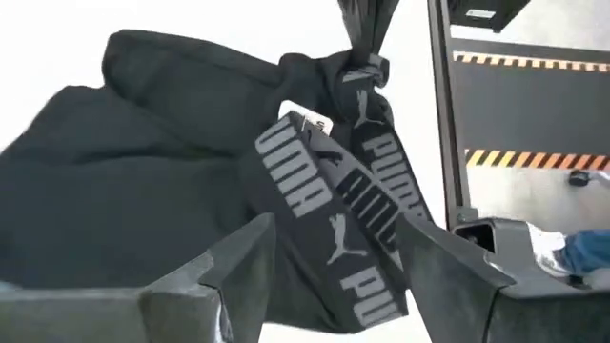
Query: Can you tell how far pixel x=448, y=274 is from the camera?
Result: approximately 74 millimeters
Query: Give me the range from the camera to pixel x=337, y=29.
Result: approximately 295 millimeters
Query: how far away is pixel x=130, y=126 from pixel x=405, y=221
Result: approximately 228 millimeters
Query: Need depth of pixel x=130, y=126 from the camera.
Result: approximately 240 millimeters
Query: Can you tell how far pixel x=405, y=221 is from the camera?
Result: approximately 99 millimeters
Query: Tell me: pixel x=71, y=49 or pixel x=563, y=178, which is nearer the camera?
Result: pixel x=71, y=49
